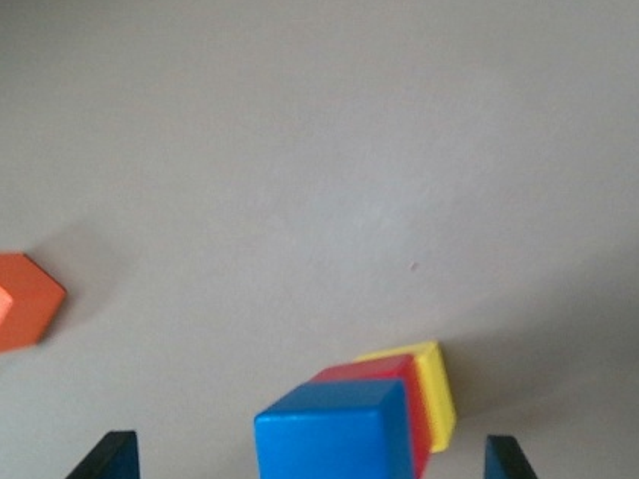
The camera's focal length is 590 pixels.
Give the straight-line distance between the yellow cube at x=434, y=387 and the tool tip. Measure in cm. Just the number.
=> 14.4
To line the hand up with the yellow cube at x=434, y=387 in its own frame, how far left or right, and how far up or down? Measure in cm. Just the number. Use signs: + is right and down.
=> [5.1, 3.2]
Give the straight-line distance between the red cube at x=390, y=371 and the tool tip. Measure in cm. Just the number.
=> 10.1
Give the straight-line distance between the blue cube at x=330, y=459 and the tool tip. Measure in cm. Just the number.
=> 4.2
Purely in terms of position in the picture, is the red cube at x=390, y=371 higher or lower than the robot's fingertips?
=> higher
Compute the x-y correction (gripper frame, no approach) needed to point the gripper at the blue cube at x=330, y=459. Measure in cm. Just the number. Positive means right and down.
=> [0.2, 2.2]
